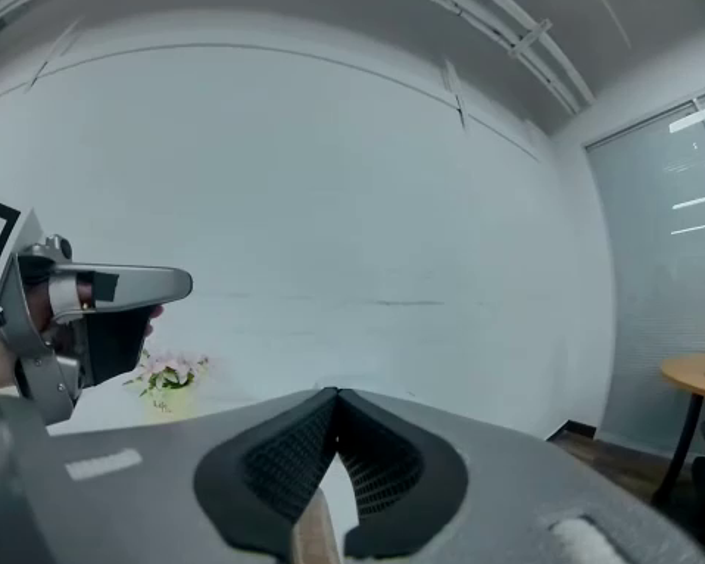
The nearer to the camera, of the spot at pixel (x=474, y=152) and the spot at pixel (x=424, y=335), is the spot at pixel (x=424, y=335).
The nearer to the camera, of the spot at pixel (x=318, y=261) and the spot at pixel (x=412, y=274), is the spot at pixel (x=318, y=261).
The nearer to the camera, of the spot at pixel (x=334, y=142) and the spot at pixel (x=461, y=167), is the spot at pixel (x=334, y=142).
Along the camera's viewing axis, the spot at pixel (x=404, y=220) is 774mm out.
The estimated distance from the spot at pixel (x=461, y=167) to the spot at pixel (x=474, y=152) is 172mm.
